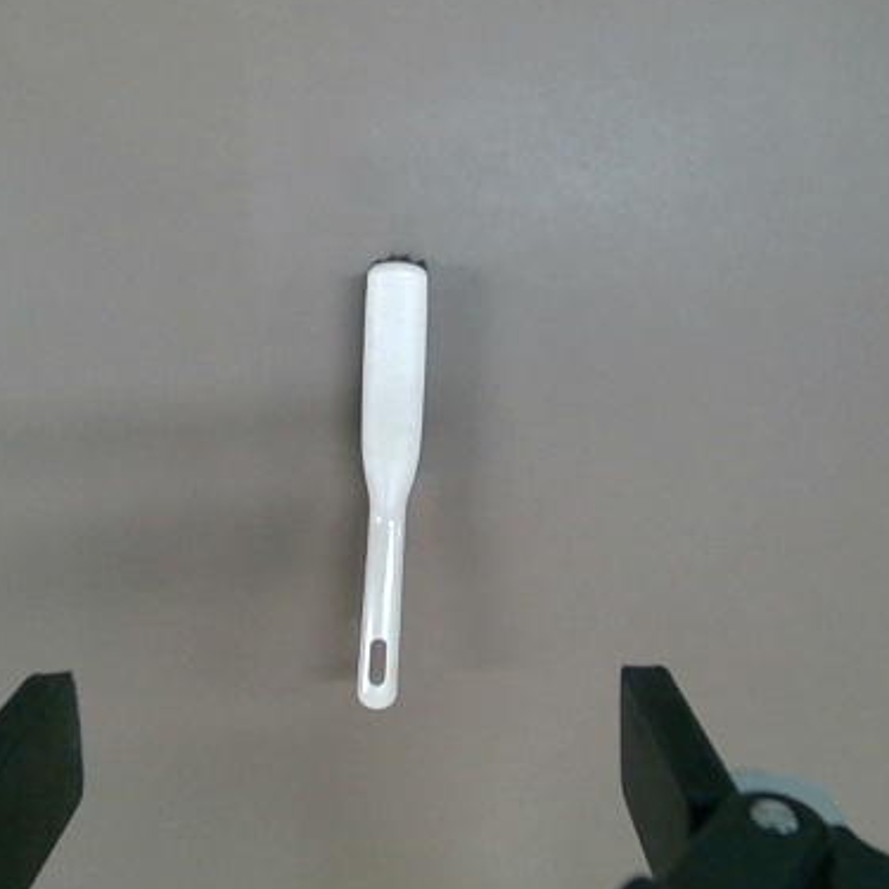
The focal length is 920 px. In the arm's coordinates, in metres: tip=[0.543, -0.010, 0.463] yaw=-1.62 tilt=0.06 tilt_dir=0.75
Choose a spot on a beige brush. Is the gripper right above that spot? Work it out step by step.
Beige brush: pixel (392, 418)
Spot straight below the gripper: (415, 393)
Error right in the image ≈ -0.015 m
Error up in the image ≈ -0.016 m
Image right, in the arm's axes = (cos(yaw), sin(yaw)) = (cos(-1.62), sin(-1.62)) = (-0.049, -0.999)
Image up, in the arm's axes = (-sin(yaw), cos(yaw)) = (0.999, -0.049)
Move = error right × image right + error up × image up = -0.015 × (-0.049, -0.999) + (-0.016) × (0.999, -0.049) = (-0.015, 0.016) m
Goal = tip + move = (0.543, -0.010) + (-0.015, 0.016) = (0.528, 0.006) m
Length of the move = √((-0.015)² + 0.016²) = 0.022 m
Lined up (within 0.02 m)? 0.022 ≥ 0.02, so no
